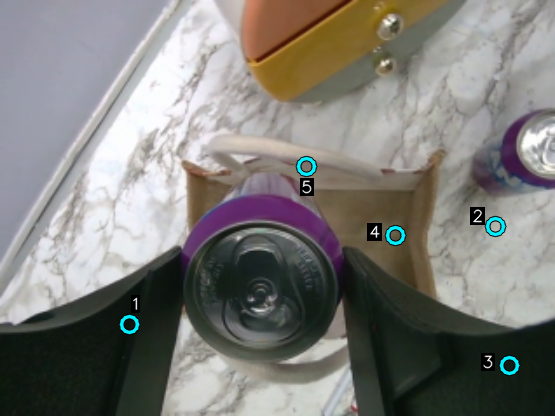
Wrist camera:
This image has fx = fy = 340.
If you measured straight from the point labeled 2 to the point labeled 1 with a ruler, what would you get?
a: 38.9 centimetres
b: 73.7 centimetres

a

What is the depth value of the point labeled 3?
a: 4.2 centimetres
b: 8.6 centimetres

a

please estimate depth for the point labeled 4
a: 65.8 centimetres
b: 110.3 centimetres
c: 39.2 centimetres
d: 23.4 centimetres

c

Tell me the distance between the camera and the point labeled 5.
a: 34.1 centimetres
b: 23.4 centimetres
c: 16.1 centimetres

a

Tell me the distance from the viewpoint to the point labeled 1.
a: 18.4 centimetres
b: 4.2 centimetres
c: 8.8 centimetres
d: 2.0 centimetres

c

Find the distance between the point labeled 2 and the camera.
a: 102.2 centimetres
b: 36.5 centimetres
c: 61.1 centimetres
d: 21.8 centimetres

b

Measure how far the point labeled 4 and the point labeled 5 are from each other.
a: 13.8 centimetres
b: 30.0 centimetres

a

